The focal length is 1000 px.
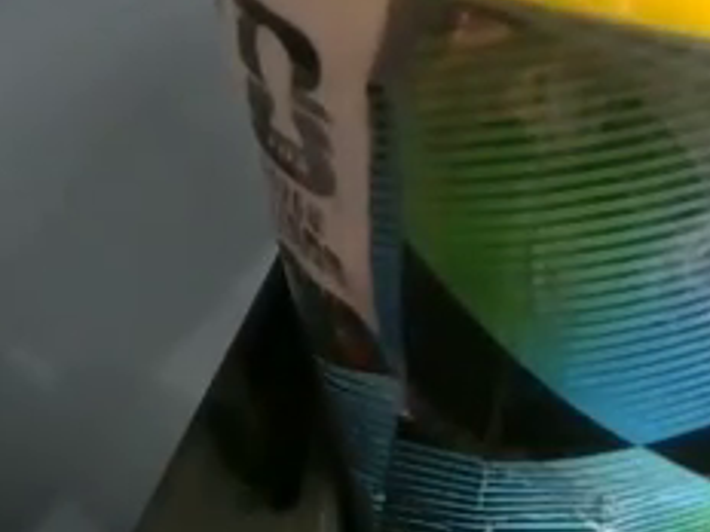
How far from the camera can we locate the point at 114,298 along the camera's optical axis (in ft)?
0.95

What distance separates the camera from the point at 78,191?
31.7cm

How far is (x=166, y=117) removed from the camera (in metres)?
0.34

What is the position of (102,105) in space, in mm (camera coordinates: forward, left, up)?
(344, 82, 53)

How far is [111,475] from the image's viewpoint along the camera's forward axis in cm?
25.4

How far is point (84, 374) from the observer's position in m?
0.27

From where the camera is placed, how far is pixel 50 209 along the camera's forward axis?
0.31 meters

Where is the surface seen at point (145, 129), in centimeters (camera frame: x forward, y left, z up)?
(33.8, 6.7, 4.4)

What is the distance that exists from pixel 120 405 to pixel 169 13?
17.2 cm

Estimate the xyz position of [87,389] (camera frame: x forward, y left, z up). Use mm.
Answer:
(270, 68, -32)

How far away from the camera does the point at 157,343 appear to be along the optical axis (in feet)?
0.92

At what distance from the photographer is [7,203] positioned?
31.3 centimetres

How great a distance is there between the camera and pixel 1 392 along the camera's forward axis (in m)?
0.27
